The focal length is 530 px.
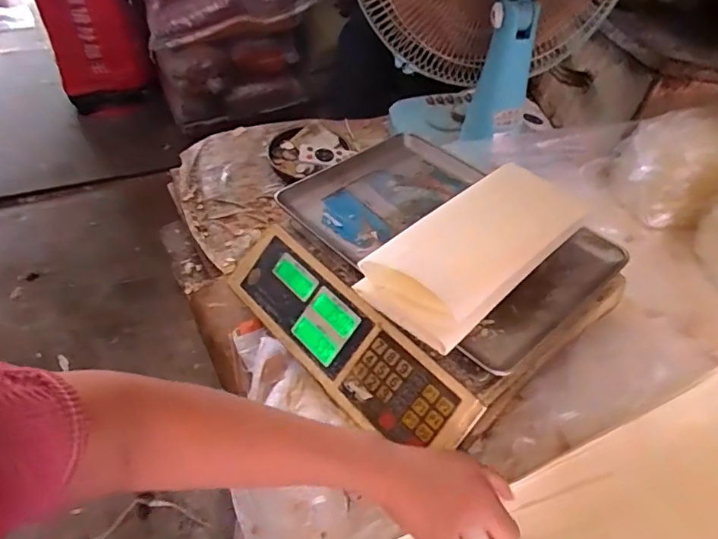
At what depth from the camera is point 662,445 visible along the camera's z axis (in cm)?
50.2

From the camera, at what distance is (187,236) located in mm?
806

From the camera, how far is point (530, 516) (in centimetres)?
45.9

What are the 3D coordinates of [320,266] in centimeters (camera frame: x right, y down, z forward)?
(-4.3, -0.4, 58.4)

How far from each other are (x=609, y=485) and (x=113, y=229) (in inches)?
52.35

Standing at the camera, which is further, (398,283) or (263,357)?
(263,357)

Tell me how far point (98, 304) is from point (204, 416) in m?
1.015

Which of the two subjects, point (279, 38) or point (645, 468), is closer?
point (645, 468)

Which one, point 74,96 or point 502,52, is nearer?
point 502,52

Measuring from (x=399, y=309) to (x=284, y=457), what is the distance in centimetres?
16.5

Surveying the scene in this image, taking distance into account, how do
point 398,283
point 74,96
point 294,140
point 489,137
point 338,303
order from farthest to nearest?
point 74,96
point 294,140
point 489,137
point 338,303
point 398,283

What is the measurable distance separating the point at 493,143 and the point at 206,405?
0.563 m

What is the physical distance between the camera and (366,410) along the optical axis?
51.0 cm

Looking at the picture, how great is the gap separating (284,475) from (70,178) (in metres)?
1.459

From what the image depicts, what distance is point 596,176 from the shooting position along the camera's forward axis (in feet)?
2.646

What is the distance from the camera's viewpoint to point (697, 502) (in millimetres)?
470

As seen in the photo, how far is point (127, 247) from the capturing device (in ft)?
4.446

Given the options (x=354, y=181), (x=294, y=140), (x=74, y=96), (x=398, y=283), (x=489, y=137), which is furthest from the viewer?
(x=74, y=96)

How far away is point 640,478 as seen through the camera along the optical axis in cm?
48.5

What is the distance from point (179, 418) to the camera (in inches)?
14.17

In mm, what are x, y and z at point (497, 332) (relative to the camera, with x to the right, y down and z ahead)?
(130, 59, 494)

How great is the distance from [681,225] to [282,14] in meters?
1.213

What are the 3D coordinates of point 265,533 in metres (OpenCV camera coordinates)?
(-0.082, 0.231, 0.459)
